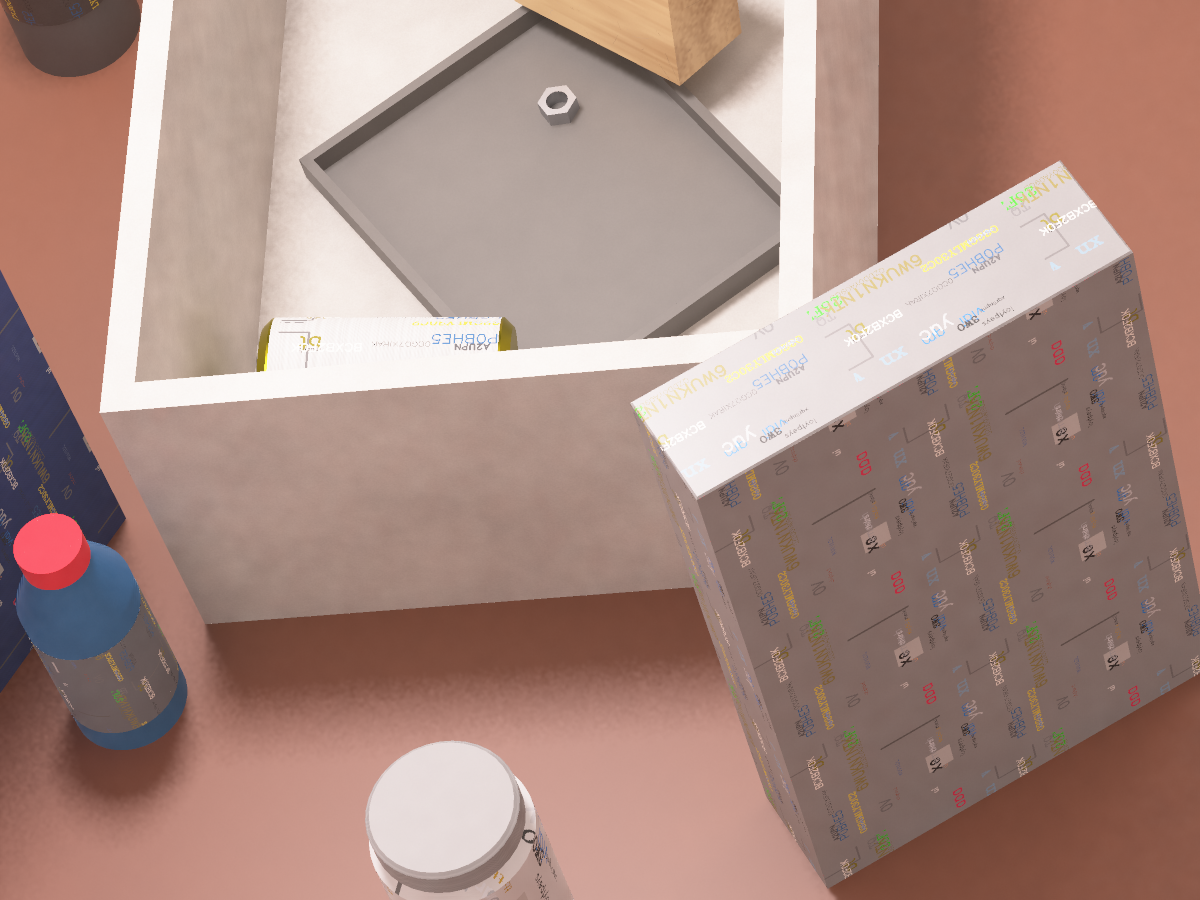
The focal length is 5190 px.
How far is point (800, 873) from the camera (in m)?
2.168
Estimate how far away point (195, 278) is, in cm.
227.4
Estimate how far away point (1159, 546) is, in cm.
209.5
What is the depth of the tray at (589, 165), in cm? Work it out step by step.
Real size ~ 16.1 cm
Endpoints: (429, 311), (678, 85)
Apparent size = sqrt((678 - 429)**2 + (311 - 85)**2) = 336 px
Depth = focal length * real size / apparent size = 5190 * 16.1 / 336 = 248.7 cm
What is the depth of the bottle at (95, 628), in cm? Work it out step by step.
Real size ~ 5.1 cm
Endpoints: (40, 658), (146, 601)
Apparent size = sqrt((146 - 40)**2 + (658 - 601)**2) = 120 px
Depth = focal length * real size / apparent size = 5190 * 5.1 / 120 = 220.6 cm
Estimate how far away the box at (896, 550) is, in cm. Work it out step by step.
Real size ~ 20.5 cm
Endpoints: (716, 652), (1161, 401)
Apparent size = sqrt((1161 - 716)**2 + (652 - 401)**2) = 511 px
Depth = focal length * real size / apparent size = 5190 * 20.5 / 511 = 208.2 cm
